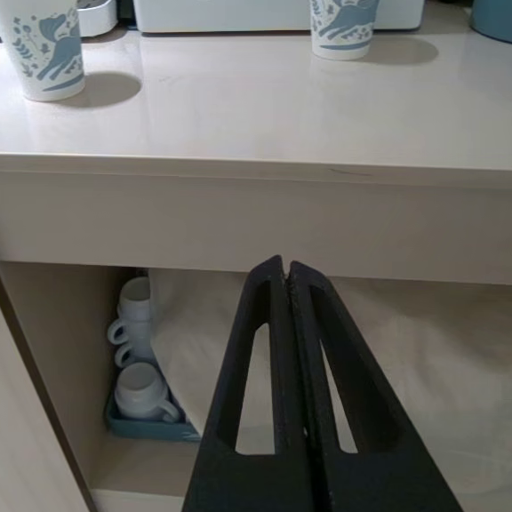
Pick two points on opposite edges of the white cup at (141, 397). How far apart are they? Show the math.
True span ≈ 8.1 cm
Edge pixels: (127, 366), (153, 420)
Span in pixels = √((153 - 127)² + (420 - 366)²) = 60 px
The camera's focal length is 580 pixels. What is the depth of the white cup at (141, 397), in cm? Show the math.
Depth = focal length · true span / span in pixels = 580 · 8.1 / 60 = 78.3 cm
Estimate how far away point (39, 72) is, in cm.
45.4
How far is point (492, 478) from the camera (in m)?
0.70
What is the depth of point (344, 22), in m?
0.50
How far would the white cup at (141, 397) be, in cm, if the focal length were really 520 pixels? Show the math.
Depth = focal length · true span / span in pixels = 520 · 8.1 / 60 = 70.2 cm
